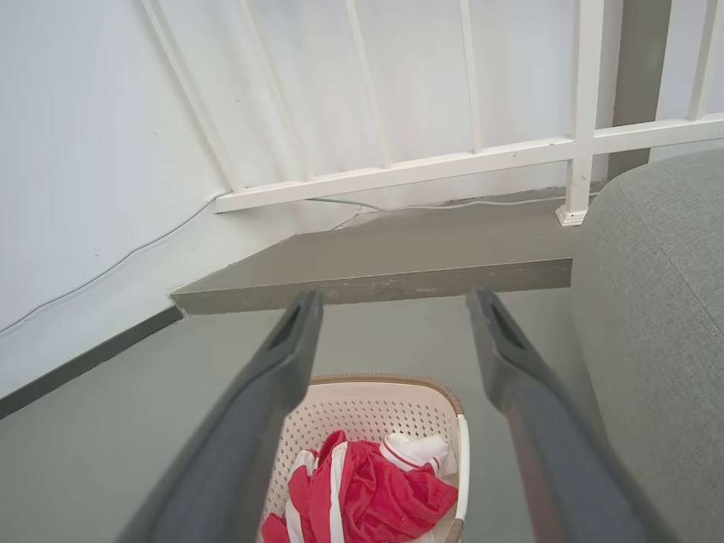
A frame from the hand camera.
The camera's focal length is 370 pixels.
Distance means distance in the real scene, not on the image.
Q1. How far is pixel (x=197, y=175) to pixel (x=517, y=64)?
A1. approx. 32.1 inches

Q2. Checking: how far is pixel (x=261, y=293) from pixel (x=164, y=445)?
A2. approx. 14.8 inches

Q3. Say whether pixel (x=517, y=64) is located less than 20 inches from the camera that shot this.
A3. no

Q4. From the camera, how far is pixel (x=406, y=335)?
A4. approx. 29.4 inches

